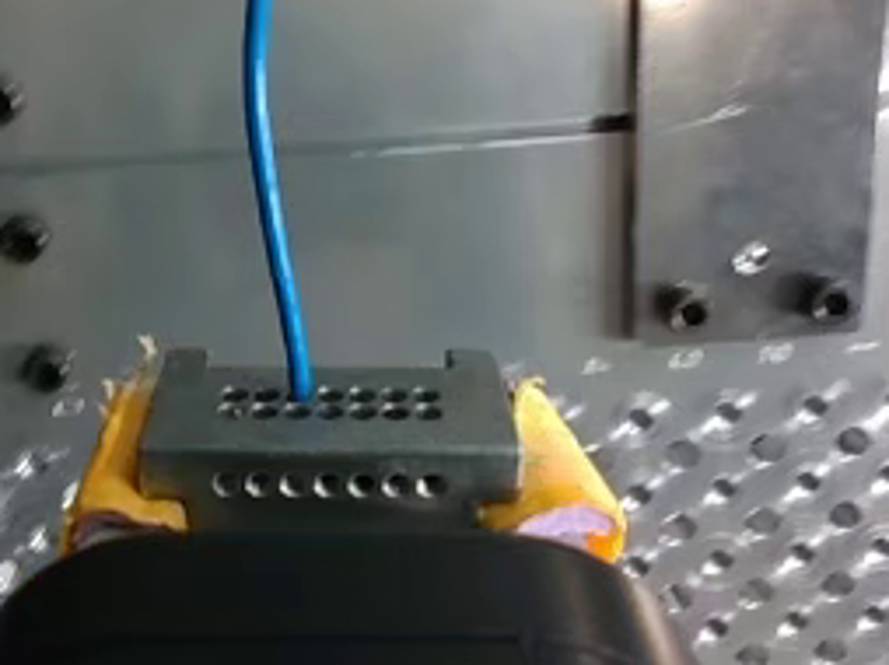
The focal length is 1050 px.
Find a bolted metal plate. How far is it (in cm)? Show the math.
Position in the image: (754, 92)
Edges: (632, 91), (877, 99)
Size in pixels = √((877 - 632)² + (99 - 91)²) = 245 px
Physical size ≈ 5.0 cm
Distance = focal length · physical size / size in pixels = 1050 · 5.0 / 245 = 21.4 cm
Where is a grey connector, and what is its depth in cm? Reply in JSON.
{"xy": [330, 414], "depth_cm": 12.1}
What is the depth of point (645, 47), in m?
0.212
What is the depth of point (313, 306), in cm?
23.2
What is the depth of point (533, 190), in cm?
22.5
